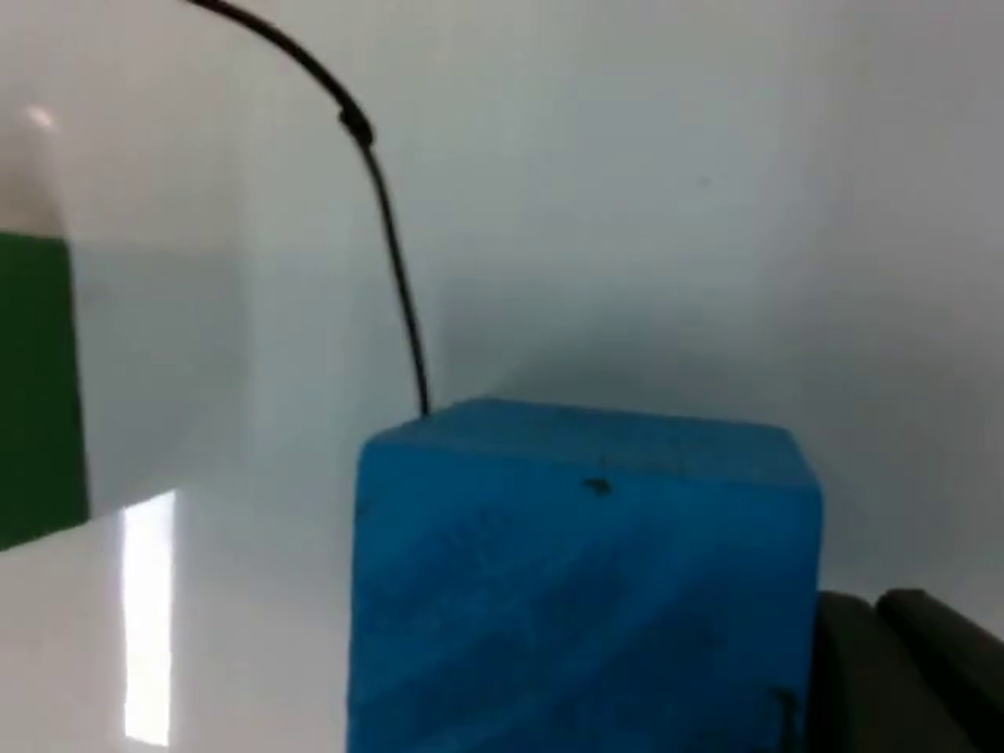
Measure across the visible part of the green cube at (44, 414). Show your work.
True size ≈ 4.8 cm
Edge pixels: (44, 237), (44, 535)
Size in pixels = 535 - 237 = 298 px
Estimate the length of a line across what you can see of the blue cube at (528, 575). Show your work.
True size ≈ 4.7 cm
Edge pixels: (353, 575), (818, 575)
Size in pixels = 818 - 353 = 465 px
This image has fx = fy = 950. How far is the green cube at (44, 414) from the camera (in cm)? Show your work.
Depth = focal length × true size / size in pixels = 950 × 4.8 / 298 = 15.3 cm
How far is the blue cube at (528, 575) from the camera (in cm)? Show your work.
Depth = focal length × true size / size in pixels = 950 × 4.7 / 465 = 9.6 cm
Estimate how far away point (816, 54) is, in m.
0.136
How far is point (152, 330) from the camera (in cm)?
16.1
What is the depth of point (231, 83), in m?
0.155
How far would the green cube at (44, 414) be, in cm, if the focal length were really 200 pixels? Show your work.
Depth = focal length × true size / size in pixels = 200 × 4.8 / 298 = 3.2 cm
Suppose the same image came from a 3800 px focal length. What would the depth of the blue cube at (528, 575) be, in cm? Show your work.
Depth = focal length × true size / size in pixels = 3800 × 4.7 / 465 = 38.4 cm
